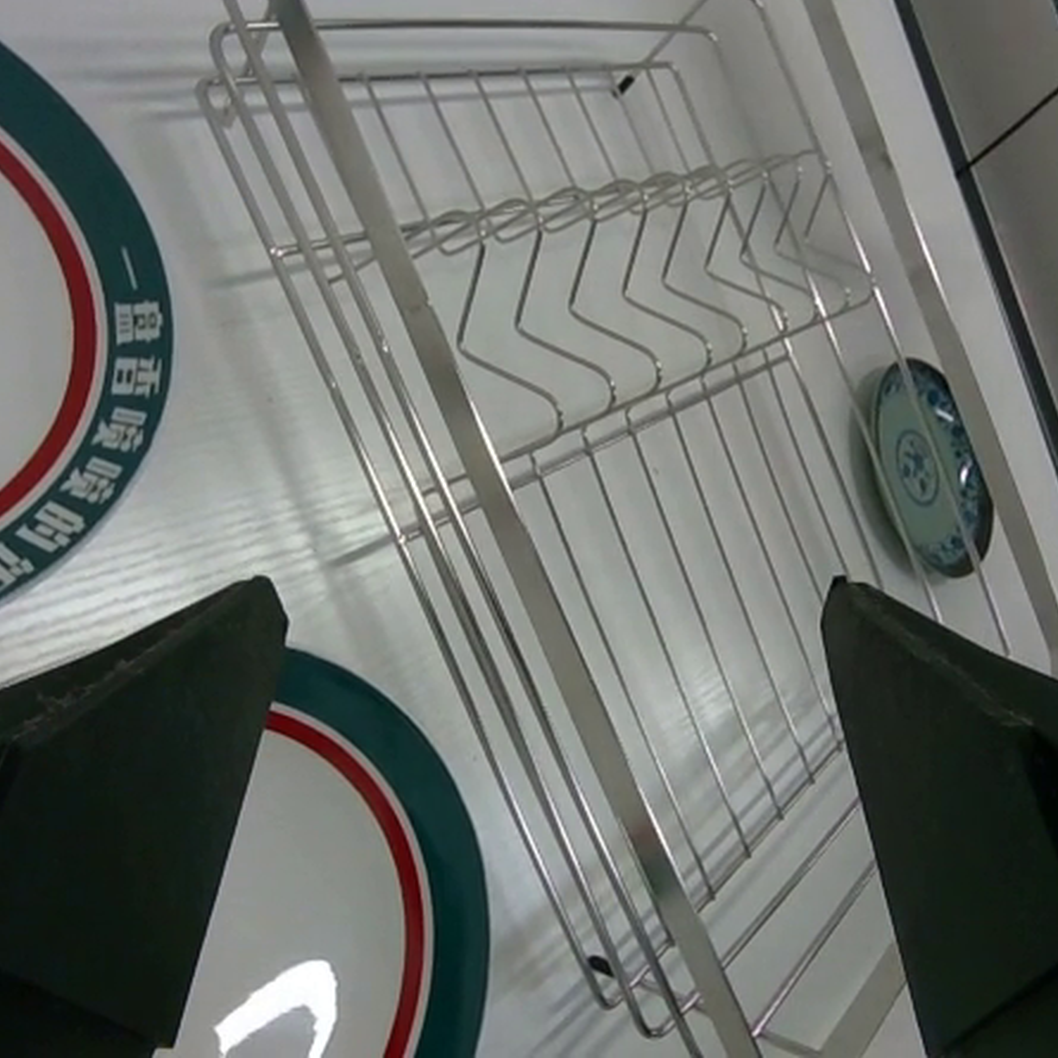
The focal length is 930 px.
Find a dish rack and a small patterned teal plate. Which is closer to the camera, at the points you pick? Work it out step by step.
Dish rack: pixel (545, 203), depth ≈ 43.5 cm
Small patterned teal plate: pixel (926, 462), depth ≈ 64.1 cm
Comparison: 43.5 < 64.1
Closer: dish rack
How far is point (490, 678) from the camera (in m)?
0.357
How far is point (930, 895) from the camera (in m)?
0.108
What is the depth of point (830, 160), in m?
0.647
